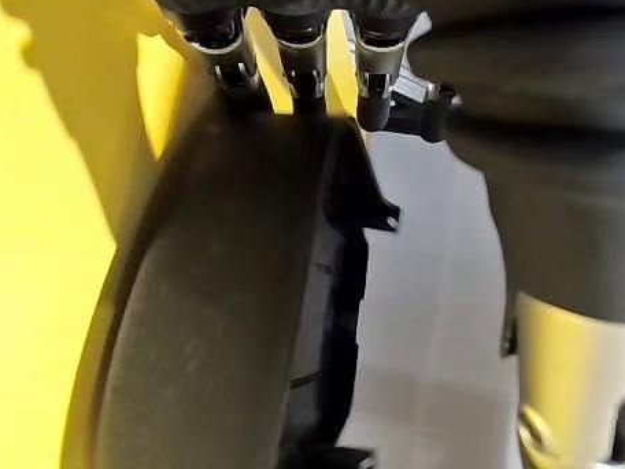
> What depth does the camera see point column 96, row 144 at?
approximately 4.4 inches
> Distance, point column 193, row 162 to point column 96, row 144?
approximately 0.9 inches
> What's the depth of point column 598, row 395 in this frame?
approximately 2.5 inches
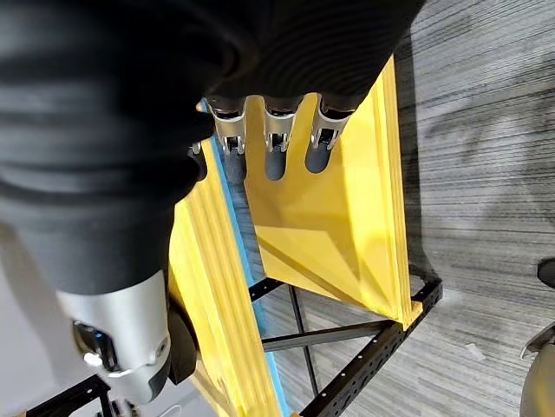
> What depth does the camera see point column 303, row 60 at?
approximately 2.8 inches
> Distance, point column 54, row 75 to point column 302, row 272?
approximately 27.6 inches
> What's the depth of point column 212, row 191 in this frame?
approximately 9.7 inches
